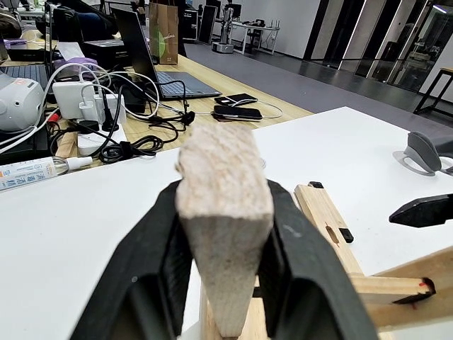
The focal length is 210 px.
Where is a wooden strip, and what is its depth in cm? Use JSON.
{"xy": [224, 197], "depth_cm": 5.8}
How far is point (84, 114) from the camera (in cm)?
45.4
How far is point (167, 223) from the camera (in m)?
0.063
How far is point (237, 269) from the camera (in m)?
0.075
